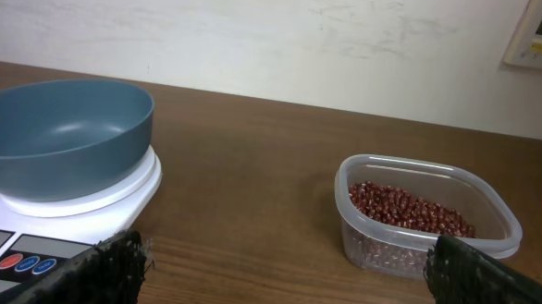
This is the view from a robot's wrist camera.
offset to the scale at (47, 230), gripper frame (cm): left 21.7, down 11.4 and forward 13.3
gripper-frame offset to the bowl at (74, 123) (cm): left 26.2, down 6.2 and forward 25.9
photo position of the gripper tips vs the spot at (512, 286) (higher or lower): higher
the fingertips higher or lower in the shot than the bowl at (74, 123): lower
